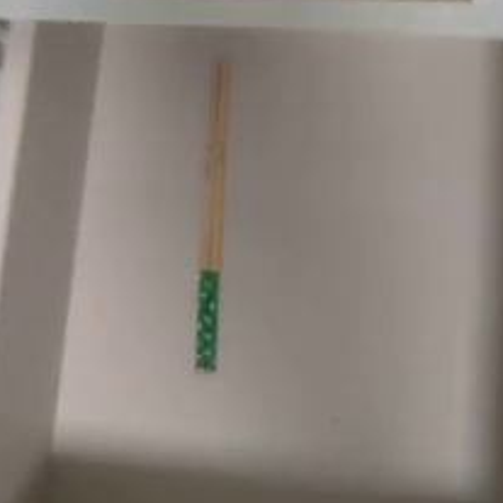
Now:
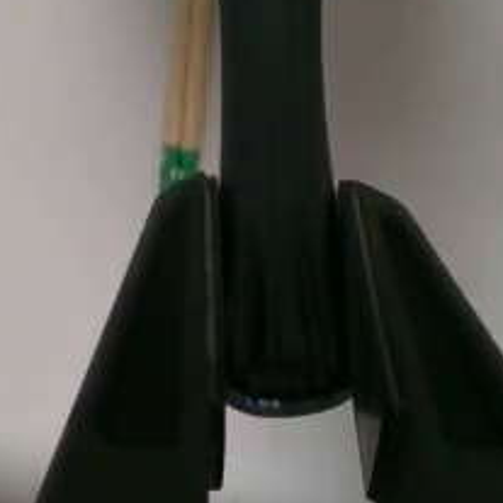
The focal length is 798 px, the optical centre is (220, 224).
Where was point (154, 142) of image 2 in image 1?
[199, 269]
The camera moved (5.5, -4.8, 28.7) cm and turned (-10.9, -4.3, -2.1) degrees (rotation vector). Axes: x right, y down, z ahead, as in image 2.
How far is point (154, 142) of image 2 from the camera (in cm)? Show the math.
Match in image 1: (199, 269)
Lens distortion: small
Corrected for the turn = (199, 269) rotated by (10.9, 4.3, 2.1) degrees = (260, 117)
Parallax in x = 260 − 154 = 106 px
Pixels from centre = 260 − 220 = 40 px
Depth = (focal length × move right − pixels from centre × move ahead) / parallax = (798 × 5.5 − 40 × 28.7) / 106 = (4389 − 1148) / 106 = 3241 / 106 = 30.6 cm
